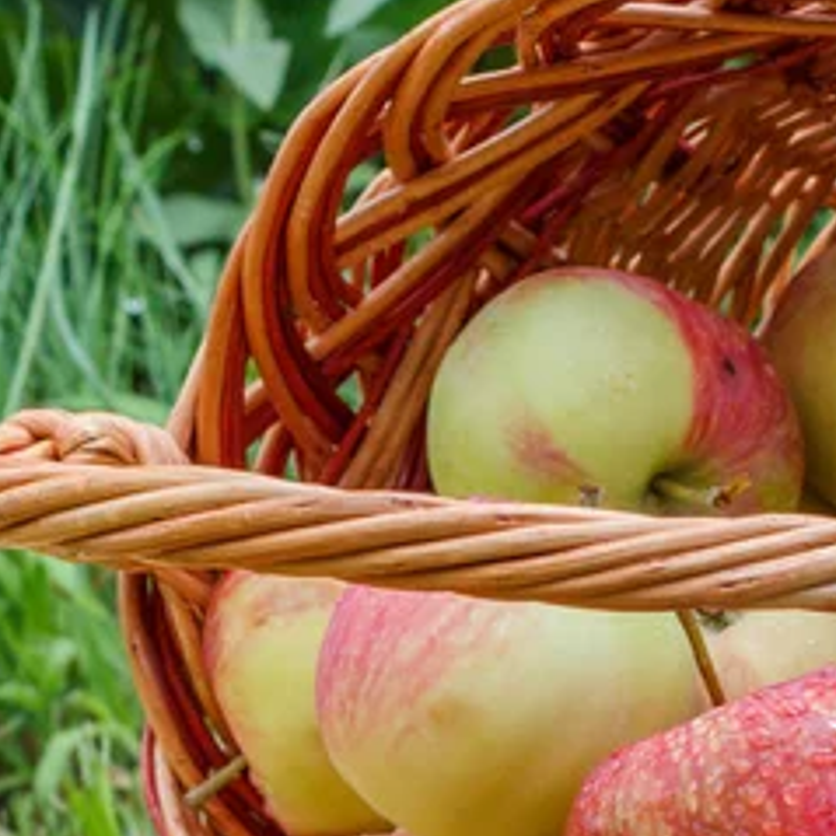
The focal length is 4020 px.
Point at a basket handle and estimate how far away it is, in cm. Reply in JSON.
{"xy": [564, 547], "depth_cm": 65.1}
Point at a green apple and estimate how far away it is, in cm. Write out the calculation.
Pixel: (491, 711)
Edge pixels: (323, 725), (701, 690)
Size in pixels = sqrt((701 - 323)^2 + (725 - 690)^2) = 380 px
Real size: about 7.0 cm
Depth = focal length * real size / size in pixels = 4020 * 7.0 / 380 = 74.1 cm
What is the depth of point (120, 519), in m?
0.675
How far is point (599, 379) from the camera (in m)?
0.791
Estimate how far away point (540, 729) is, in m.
0.741
